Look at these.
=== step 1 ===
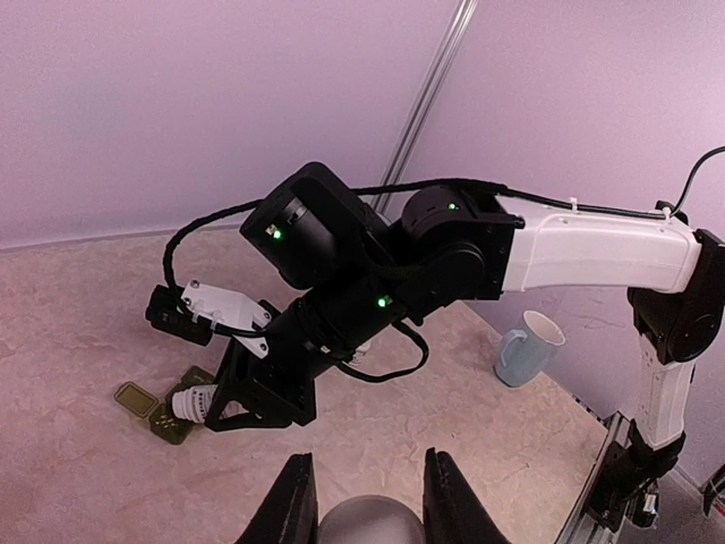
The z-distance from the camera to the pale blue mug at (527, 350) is 22.4 in.
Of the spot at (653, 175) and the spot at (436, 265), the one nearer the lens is the spot at (436, 265).
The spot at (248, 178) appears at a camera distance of 27.7 in.
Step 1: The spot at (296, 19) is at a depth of 22.0 in.
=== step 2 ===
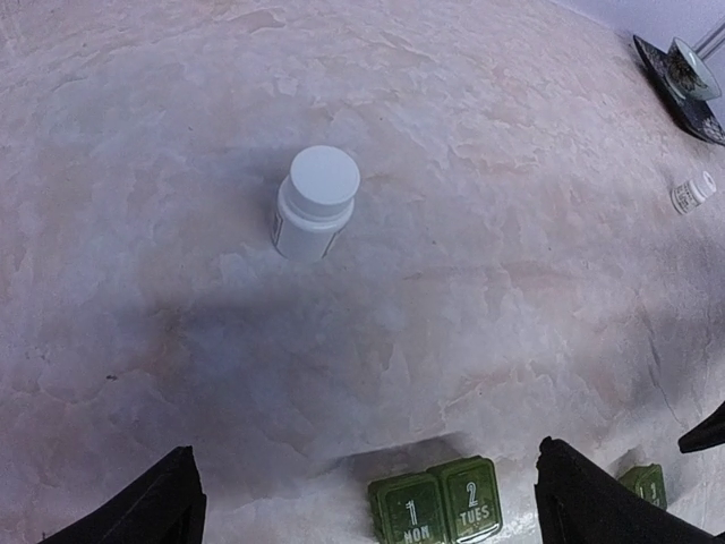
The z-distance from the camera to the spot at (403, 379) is 7.7 in.
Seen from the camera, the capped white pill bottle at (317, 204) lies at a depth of 6.0 in.
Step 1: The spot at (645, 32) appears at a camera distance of 20.3 in.
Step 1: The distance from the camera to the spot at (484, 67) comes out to 30.1 in.
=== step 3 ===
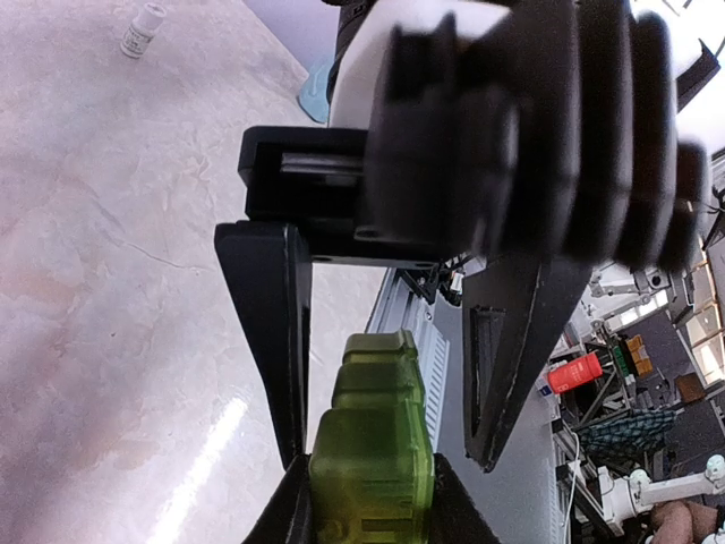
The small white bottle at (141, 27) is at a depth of 10.9 in.
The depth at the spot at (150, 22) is 10.9 in.
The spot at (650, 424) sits 86.7 in from the camera.
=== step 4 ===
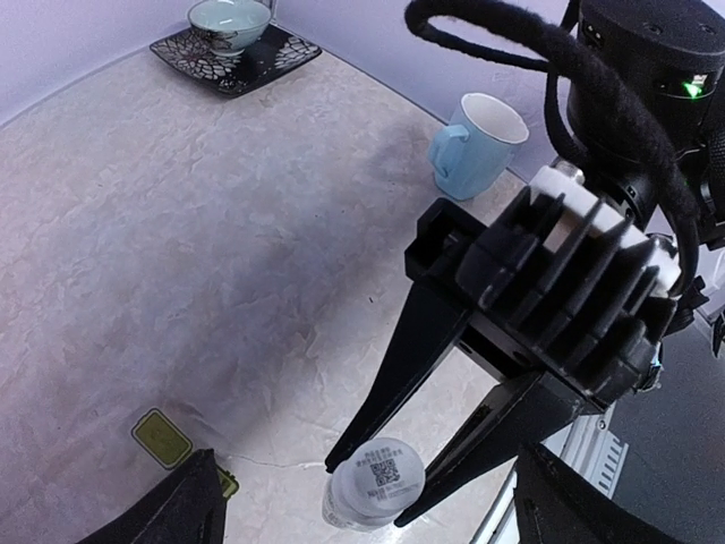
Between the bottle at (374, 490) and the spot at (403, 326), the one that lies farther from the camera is the spot at (403, 326).
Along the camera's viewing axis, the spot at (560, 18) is 16.3 in out.
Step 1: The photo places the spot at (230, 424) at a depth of 12.3 in.
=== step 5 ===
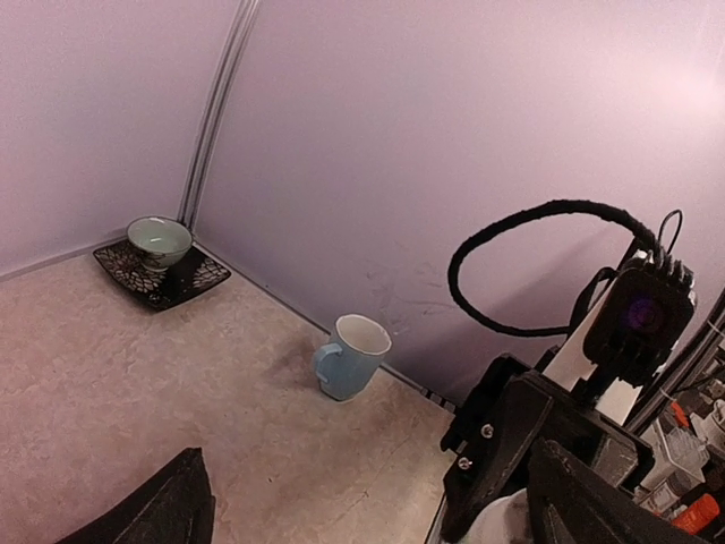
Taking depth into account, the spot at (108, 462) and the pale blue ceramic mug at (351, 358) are 13.0 in apart.
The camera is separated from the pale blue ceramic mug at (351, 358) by 20.5 in.
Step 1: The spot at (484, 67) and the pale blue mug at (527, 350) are 23.5 in apart.
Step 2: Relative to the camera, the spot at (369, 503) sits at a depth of 6.4 in.
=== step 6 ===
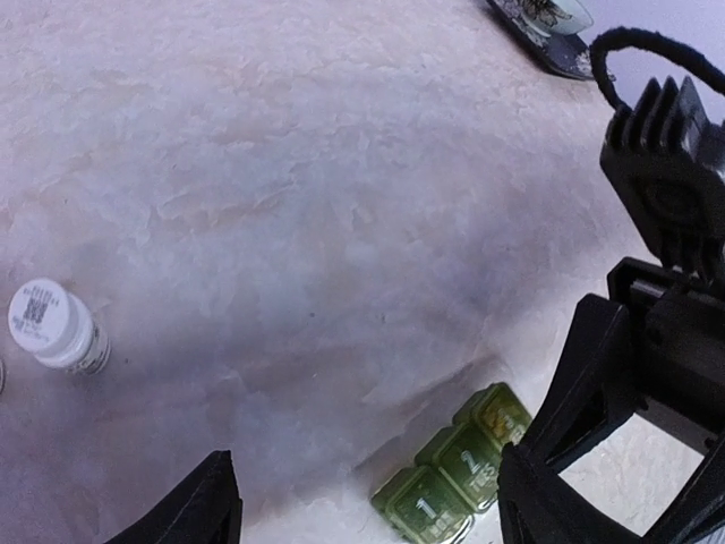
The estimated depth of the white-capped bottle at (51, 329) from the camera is 4.0 in.
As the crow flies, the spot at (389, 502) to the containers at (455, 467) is 1.3 in.
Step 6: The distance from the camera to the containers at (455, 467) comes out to 6.2 in.
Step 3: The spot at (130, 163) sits 10.1 in from the camera.
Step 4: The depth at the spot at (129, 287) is 12.2 in.
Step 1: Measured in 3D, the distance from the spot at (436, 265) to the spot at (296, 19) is 21.4 in.
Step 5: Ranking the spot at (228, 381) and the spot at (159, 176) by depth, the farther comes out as the spot at (159, 176).
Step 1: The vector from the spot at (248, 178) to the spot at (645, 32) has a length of 31.6 in.
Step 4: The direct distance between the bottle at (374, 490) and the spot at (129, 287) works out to 11.6 in.
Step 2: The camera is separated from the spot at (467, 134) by 10.6 in.
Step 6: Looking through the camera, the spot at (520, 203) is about 11.1 in away.
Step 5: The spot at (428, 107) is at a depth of 23.9 in.
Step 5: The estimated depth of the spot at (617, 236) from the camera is 21.2 in.
